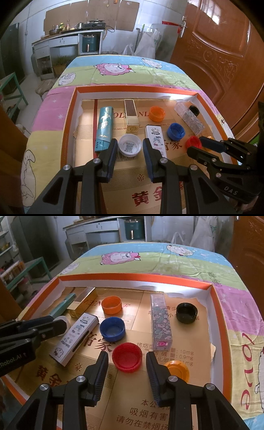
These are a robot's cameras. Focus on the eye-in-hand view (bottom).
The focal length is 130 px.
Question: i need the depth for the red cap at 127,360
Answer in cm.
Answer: 12.7 centimetres.

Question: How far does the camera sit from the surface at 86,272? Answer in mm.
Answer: 286 millimetres.

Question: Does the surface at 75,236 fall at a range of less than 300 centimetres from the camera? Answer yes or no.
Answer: Yes.

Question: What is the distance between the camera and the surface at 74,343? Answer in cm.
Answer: 13.6 centimetres.

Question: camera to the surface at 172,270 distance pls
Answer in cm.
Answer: 25.5 centimetres.

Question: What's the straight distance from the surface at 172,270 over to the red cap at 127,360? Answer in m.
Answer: 0.222 metres.

